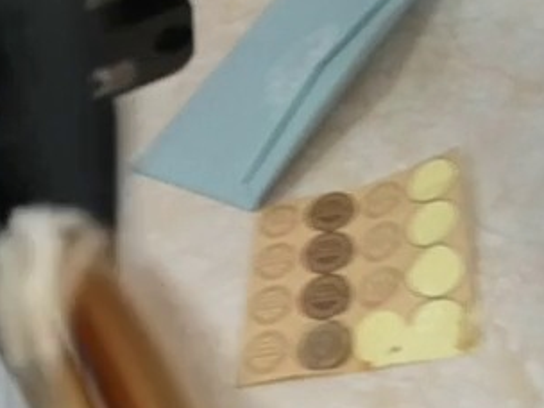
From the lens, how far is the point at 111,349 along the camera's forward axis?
0.108 m

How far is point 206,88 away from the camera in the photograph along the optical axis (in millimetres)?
603

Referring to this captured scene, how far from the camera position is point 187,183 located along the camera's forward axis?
54.8 centimetres

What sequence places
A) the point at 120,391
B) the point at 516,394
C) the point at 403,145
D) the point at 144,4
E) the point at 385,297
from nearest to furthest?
the point at 120,391
the point at 144,4
the point at 516,394
the point at 385,297
the point at 403,145

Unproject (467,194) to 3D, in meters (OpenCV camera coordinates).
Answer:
(0.098, -0.005, 0.457)

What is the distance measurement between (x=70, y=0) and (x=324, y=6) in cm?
50.9

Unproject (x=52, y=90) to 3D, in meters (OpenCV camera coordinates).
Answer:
(-0.028, -0.014, 0.112)

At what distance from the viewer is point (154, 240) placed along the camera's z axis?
0.528 m

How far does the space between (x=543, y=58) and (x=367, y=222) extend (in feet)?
0.453

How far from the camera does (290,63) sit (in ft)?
1.914

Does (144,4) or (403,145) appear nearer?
(144,4)

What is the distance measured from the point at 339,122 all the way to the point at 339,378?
0.561 ft

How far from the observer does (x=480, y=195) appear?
0.453m

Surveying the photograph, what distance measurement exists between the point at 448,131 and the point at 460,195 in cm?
5.5

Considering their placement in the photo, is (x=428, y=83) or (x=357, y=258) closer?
(x=357, y=258)

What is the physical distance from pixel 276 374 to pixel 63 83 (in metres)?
0.332

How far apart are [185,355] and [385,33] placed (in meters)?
0.240

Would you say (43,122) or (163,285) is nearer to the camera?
(43,122)

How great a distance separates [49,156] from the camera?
111 millimetres

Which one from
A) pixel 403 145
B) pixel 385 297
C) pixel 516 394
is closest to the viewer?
pixel 516 394

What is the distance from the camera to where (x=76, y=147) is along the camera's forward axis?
112 millimetres

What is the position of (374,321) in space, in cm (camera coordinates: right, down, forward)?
(4.8, 5.4, 42.6)

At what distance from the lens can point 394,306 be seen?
0.426 m
